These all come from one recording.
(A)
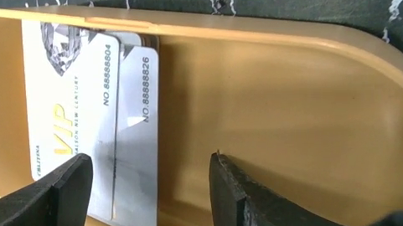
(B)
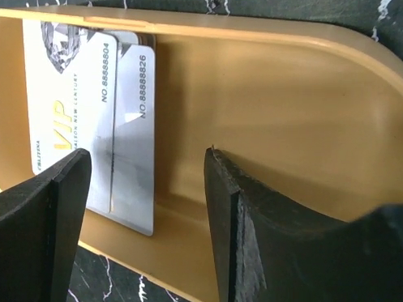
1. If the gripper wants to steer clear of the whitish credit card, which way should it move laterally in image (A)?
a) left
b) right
b)
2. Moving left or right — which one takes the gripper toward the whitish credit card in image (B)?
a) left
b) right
a)
